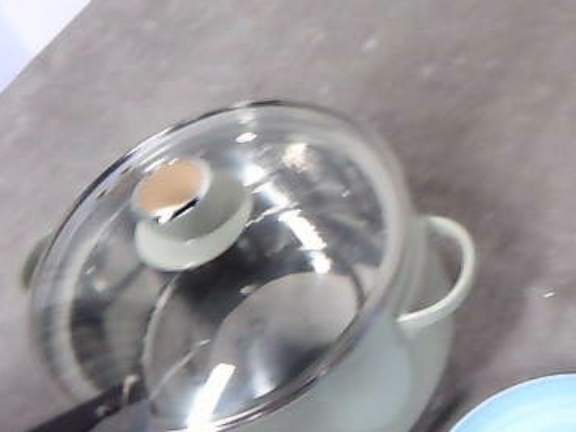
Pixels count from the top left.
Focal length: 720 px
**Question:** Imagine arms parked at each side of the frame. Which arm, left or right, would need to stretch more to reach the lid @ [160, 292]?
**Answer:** right

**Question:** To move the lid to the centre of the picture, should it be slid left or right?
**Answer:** right

